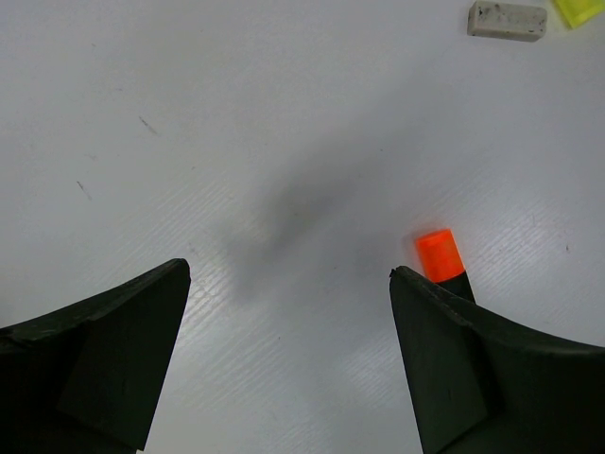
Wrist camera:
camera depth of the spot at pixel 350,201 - 0.271 metres
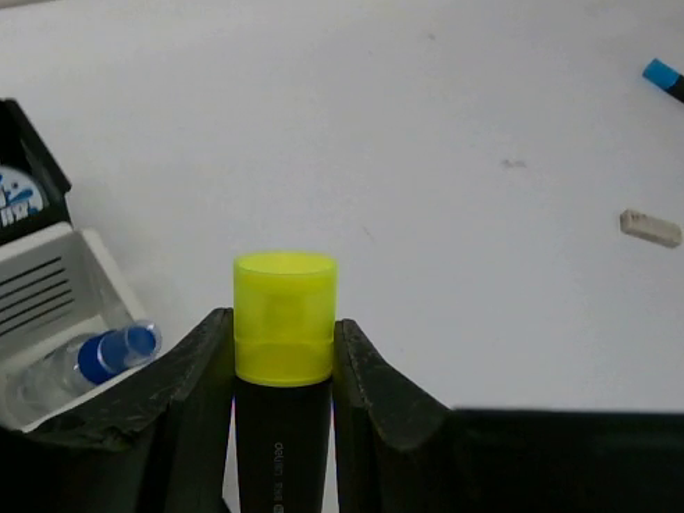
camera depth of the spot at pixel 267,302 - 0.128 metres
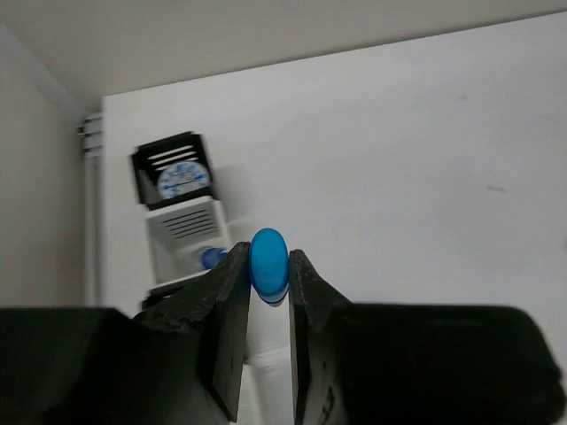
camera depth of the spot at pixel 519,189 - 0.487 metres
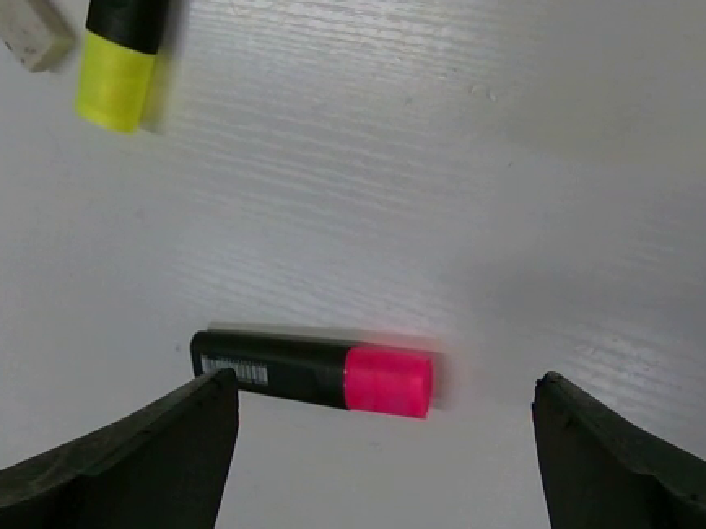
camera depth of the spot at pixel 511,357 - 0.239 metres
